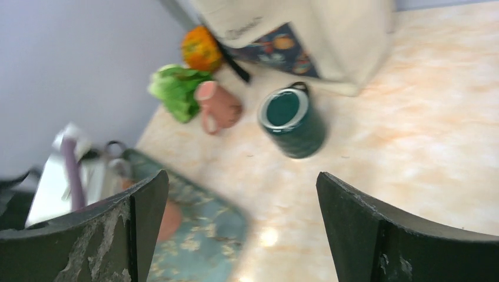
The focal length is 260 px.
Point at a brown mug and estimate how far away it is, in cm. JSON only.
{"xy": [220, 105], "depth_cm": 48.1}
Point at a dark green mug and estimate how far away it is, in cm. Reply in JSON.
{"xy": [290, 120], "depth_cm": 35.7}
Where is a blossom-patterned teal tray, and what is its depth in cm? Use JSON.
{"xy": [195, 258], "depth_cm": 42.2}
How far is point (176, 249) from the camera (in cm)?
44.8
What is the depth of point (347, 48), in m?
0.361
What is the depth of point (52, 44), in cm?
53.8
